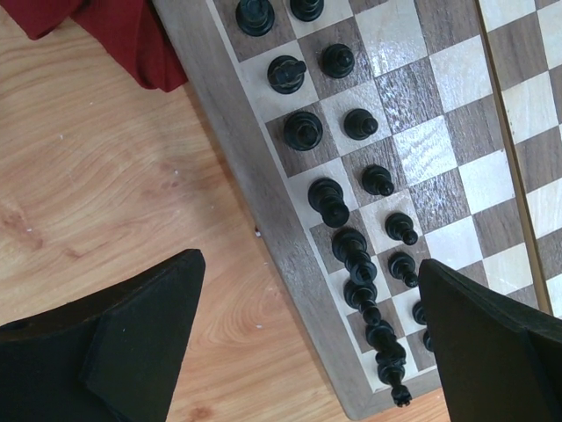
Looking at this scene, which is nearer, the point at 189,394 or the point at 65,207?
the point at 65,207

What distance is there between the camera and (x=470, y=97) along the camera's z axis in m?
0.19

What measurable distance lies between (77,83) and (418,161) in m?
0.19

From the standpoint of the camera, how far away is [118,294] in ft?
0.33

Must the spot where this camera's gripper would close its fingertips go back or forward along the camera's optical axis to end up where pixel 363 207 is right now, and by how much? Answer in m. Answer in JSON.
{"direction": "forward", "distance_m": 0.059}

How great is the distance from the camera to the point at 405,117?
19.4 cm

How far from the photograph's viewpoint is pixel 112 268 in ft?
0.79

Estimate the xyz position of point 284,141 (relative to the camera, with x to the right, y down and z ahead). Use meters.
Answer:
(0.002, -0.036, 0.195)

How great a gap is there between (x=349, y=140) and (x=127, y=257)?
0.15 m

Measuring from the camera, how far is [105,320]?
84mm

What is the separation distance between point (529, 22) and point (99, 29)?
21.0 cm

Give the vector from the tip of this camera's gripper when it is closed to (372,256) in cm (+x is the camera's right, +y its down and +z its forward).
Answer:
(4.2, 0.6, 6.8)

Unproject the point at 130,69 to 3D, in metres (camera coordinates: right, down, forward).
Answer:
(-0.074, -0.070, 0.194)

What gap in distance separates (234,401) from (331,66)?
232mm

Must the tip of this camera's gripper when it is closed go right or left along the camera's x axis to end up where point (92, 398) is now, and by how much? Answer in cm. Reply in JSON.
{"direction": "left", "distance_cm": 5.0}

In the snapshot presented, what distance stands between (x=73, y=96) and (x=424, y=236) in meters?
0.21

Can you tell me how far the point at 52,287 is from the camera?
242 millimetres

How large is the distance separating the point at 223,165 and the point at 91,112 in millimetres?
75

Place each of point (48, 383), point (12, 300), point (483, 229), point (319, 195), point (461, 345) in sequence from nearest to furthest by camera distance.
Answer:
1. point (48, 383)
2. point (461, 345)
3. point (319, 195)
4. point (483, 229)
5. point (12, 300)

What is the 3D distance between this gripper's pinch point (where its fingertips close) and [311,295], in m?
0.08

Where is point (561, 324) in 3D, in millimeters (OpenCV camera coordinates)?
(61, 25, 77)

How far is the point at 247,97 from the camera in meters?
0.19

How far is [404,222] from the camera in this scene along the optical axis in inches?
7.97

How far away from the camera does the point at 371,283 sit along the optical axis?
0.21 meters

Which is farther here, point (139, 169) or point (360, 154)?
point (139, 169)

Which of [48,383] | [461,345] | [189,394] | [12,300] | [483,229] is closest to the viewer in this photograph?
[48,383]

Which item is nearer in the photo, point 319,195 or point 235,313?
point 319,195
